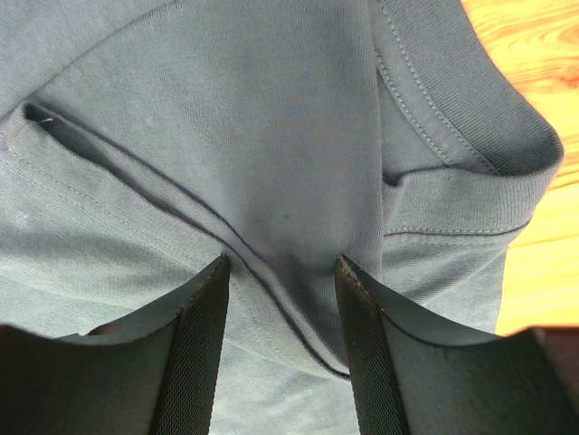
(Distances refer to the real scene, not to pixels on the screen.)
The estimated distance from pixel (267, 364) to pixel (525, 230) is 136 millimeters.
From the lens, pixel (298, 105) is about 121 millimeters away.
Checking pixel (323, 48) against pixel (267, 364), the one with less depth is pixel (323, 48).
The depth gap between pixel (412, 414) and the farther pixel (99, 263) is 78 millimeters.
